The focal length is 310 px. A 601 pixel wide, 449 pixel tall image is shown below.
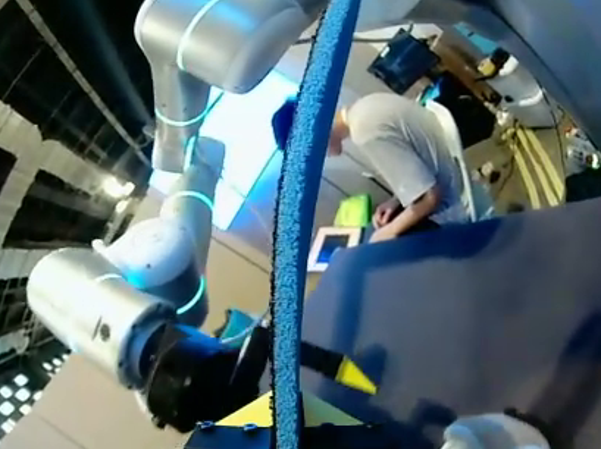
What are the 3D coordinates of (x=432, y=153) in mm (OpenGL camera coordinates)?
(420, 240, -920)

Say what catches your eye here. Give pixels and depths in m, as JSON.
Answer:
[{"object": "insole", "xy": [293, 236], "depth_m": 0.065}]

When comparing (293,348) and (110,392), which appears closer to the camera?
(293,348)

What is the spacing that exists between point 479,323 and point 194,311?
0.367 m

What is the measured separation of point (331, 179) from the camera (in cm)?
221.4

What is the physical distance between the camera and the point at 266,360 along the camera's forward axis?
238 mm

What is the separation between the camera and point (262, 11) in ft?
0.988

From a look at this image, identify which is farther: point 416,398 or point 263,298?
point 263,298

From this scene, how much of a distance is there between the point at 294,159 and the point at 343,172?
7.179ft

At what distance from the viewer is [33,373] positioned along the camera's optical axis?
14.499 ft

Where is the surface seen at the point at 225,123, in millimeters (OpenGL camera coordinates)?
(-441, 618, -1776)

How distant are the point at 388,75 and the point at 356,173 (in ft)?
3.087

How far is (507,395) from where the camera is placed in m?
0.214

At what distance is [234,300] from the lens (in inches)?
89.54

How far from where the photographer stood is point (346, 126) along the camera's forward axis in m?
1.047

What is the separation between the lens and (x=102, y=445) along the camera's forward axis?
1566 mm

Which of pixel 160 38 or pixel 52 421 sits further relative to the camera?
pixel 52 421

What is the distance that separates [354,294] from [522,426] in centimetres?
58.0
